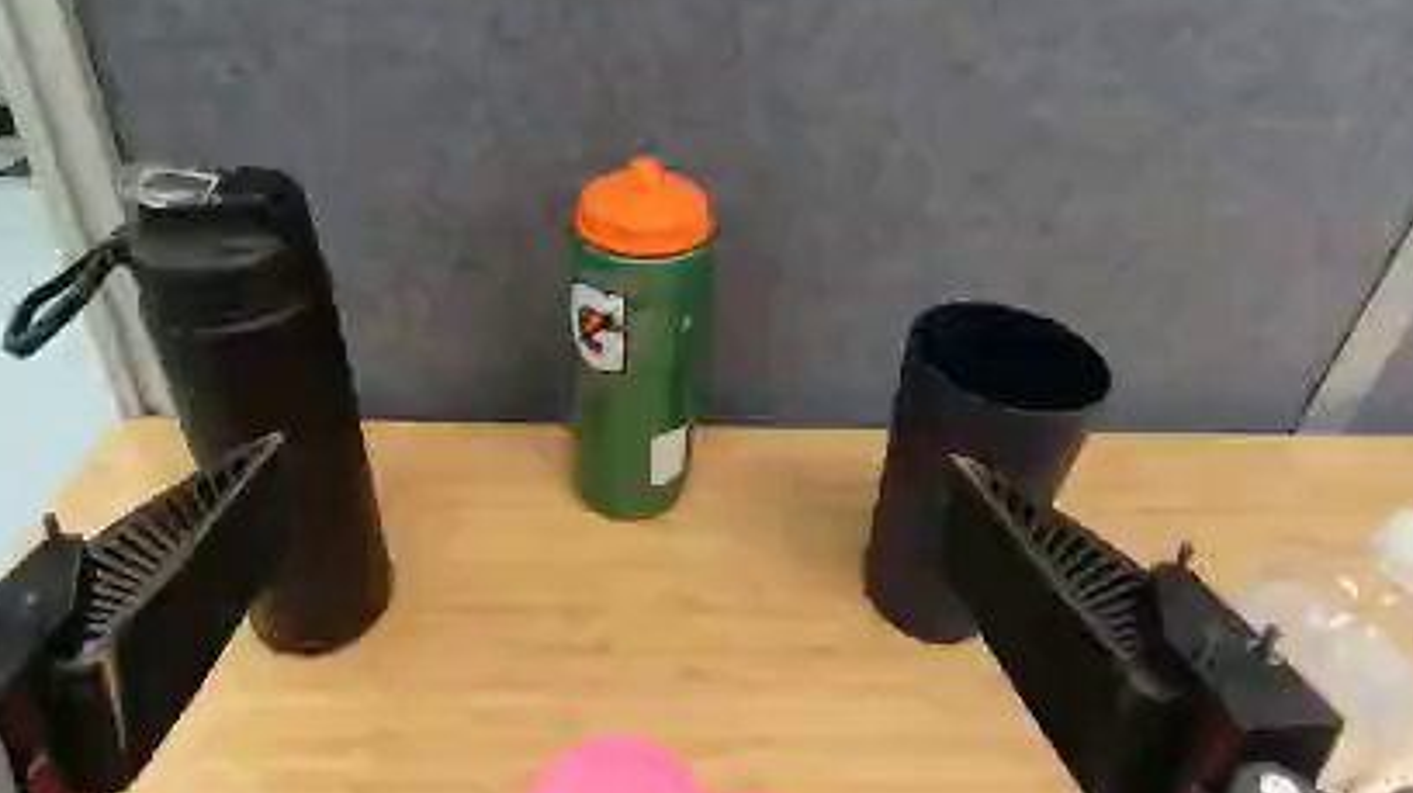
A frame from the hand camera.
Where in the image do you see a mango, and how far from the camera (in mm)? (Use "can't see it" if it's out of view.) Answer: can't see it
Locate the green bottle and estimate the distance from the camera (mm). (Use "can't see it" if it's out of view.) Answer: column 642, row 354, 442 millimetres
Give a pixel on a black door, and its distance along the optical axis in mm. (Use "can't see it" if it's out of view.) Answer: can't see it
